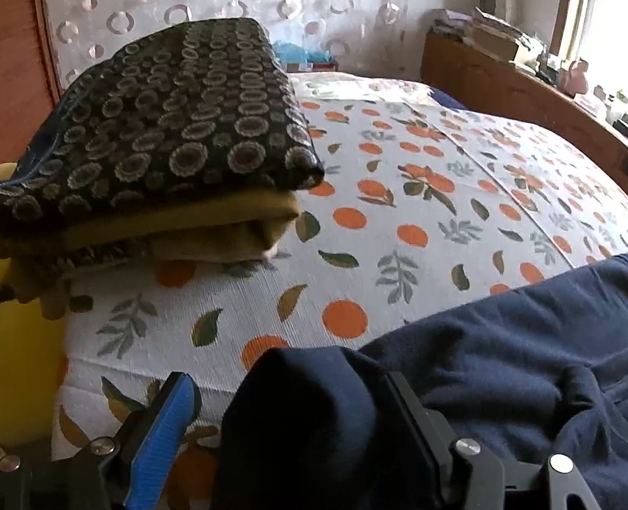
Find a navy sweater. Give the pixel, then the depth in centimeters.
x=545, y=366, 13 cm

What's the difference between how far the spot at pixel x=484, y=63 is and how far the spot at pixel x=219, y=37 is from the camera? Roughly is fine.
127 cm

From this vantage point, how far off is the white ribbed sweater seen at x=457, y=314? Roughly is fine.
I don't see any white ribbed sweater in this image.

